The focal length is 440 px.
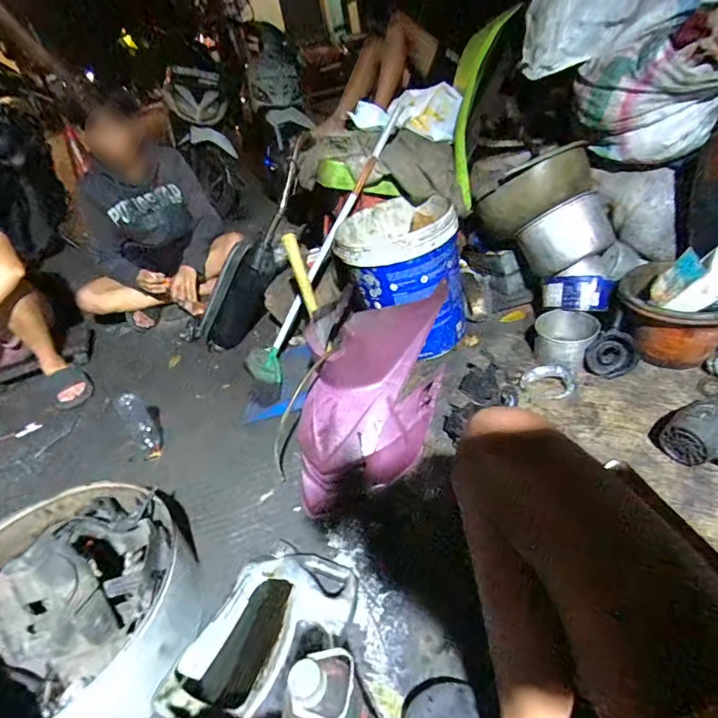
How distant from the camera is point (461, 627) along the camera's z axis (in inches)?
26.72

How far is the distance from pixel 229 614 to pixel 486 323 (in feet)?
3.06

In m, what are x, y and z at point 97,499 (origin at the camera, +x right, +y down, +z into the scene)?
(-0.516, 0.277, 0.885)

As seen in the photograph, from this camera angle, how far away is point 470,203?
3.981 ft

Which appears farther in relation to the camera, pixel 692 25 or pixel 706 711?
pixel 692 25

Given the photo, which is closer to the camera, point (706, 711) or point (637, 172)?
point (706, 711)

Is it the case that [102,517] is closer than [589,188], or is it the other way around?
[102,517]

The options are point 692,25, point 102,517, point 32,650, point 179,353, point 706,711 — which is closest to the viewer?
point 706,711

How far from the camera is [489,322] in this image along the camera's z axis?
4.111 ft

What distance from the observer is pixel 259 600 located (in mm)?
790

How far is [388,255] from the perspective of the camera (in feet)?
3.33

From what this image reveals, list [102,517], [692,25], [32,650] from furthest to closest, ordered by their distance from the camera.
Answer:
[692,25]
[102,517]
[32,650]

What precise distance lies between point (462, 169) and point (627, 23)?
0.48 metres

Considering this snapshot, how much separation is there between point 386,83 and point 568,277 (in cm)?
145.4

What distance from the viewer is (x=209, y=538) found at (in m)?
0.91

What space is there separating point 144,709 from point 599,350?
1069 millimetres

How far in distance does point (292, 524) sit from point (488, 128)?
4.073 ft

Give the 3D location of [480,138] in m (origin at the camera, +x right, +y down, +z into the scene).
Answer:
(0.379, -0.687, 1.375)

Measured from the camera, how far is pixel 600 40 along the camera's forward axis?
1067 mm

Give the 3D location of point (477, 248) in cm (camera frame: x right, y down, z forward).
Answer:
(35.8, -33.1, 132.1)

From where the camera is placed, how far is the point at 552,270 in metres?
1.12

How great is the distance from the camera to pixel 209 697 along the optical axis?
70.2 cm

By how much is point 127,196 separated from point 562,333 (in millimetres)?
1606
